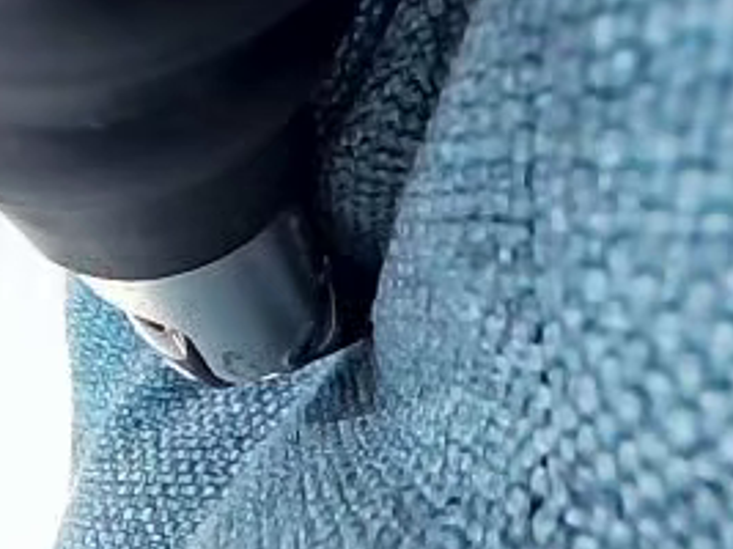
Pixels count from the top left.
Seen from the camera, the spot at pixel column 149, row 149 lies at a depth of 58 millimetres.
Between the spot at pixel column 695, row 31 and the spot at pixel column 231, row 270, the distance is 50 millimetres.
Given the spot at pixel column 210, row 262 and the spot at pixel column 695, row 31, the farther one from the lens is the spot at pixel column 210, row 262.
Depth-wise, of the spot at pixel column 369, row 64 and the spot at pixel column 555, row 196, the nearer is the spot at pixel column 555, row 196.
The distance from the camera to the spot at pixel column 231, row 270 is 75 millimetres.
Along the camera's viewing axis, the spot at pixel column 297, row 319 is 82 millimetres out.
